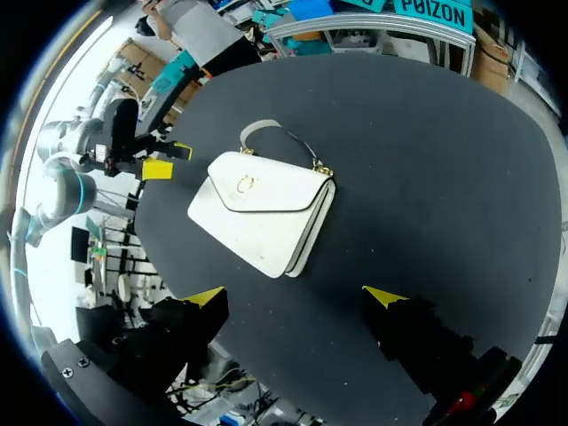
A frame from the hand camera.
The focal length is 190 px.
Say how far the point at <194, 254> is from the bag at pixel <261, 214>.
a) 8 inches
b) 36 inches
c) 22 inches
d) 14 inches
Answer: a
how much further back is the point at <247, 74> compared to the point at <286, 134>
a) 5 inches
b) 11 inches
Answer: a
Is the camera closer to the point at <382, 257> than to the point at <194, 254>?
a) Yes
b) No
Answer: a
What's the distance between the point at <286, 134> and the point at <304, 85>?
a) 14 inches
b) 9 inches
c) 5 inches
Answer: c
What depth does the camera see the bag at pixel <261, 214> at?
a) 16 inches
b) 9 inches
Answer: b
